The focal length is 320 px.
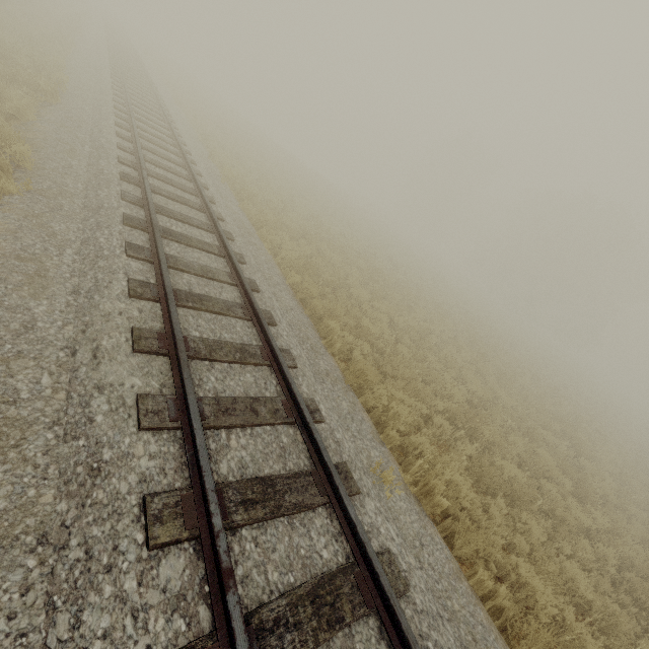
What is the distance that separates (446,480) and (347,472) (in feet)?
9.17

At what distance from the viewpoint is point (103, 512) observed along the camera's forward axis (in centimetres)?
257

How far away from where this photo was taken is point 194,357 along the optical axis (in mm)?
4305

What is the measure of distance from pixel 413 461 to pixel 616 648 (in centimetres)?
433

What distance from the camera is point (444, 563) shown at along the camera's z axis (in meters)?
4.33

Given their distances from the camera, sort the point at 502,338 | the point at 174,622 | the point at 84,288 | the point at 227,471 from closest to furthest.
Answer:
the point at 174,622
the point at 227,471
the point at 84,288
the point at 502,338

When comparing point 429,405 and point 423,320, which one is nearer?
point 429,405

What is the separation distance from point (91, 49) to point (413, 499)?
2679 cm

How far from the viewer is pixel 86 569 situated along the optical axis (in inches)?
90.1

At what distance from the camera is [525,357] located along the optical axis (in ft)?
75.0

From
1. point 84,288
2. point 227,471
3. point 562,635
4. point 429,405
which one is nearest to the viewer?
point 227,471

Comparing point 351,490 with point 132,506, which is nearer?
point 132,506

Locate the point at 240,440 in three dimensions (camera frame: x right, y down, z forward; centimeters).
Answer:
(-97, 135, 378)

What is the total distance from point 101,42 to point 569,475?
1358 inches

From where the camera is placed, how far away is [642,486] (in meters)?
14.1

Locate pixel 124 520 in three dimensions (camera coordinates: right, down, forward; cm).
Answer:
(-159, 156, 258)

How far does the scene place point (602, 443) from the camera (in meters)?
15.8

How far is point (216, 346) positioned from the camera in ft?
15.4

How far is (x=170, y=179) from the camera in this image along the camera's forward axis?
8.87 m

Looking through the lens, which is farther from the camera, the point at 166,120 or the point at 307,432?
the point at 166,120

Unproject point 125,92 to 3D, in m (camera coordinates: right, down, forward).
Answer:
(-8.35, -9.71, 13.60)
